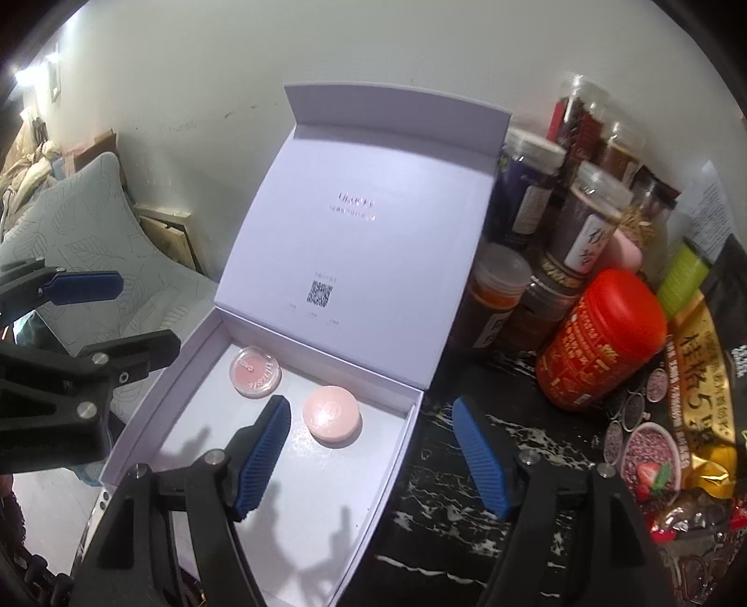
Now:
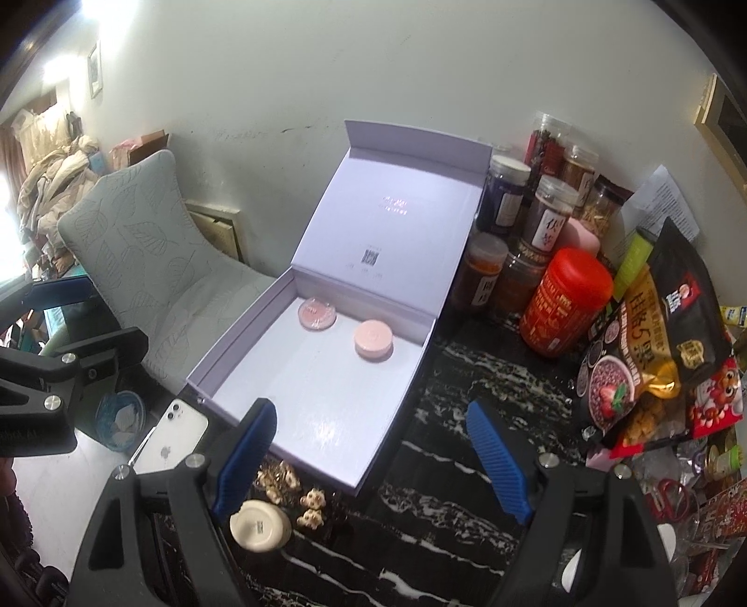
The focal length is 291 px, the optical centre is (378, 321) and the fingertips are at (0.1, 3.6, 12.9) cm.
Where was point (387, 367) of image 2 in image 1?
[354, 455]
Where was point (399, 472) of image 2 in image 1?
[374, 596]
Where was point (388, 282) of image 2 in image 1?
[347, 334]
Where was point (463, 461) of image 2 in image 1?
[458, 571]
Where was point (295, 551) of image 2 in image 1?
out of view
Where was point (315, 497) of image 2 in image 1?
out of view
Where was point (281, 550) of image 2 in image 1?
out of view
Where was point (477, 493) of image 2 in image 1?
[474, 604]
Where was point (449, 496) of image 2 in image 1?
out of view
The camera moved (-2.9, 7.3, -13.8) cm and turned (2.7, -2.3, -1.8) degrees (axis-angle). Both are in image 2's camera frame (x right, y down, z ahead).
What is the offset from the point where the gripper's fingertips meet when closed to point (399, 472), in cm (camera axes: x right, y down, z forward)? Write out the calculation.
In image 1: (374, 596)
Lens distortion: too large to triangulate
Depth by eye: about 29.4 cm
Right of the camera: about 2.4 cm
Down from the camera: about 17.0 cm
Offset = (right, down, depth) - fingertips = (2.4, 17.0, 29.4) - (0.1, 3.6, 12.9) = (2.3, 13.4, 16.5) cm
Between the fingers? no
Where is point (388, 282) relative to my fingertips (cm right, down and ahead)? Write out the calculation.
In image 1: (347, 334)
Lens distortion: small
Corrected for the turn = (347, 334) rotated by (-2.7, 2.3, 1.8) degrees = (358, 347)
Disparity in y = 347 - 282 = 65 px
Pixels from centre = 347 - 321 = 26 px
Depth = (focal length * move down - pixels from centre * move ahead) / disparity = (291 * 7.3 - 26 * (-13.8)) / 65 = (2124.3 - (-358.8)) / 65 = 2483.1 / 65 = 38.2 cm
Right of the camera = (x - centre x) * depth / focal length = (388 - 378) * 38.2 / 291 = 1.3 cm
Down from the camera = (y - centre y) * depth / focal length = (282 - 321) * 38.2 / 291 = -5.1 cm
Offset = (right, down, depth) - fingertips = (1.3, -5.1, 38.2) - (0.1, 3.6, 12.9) = (1.2, -8.7, 25.3) cm
Between the fingers? no
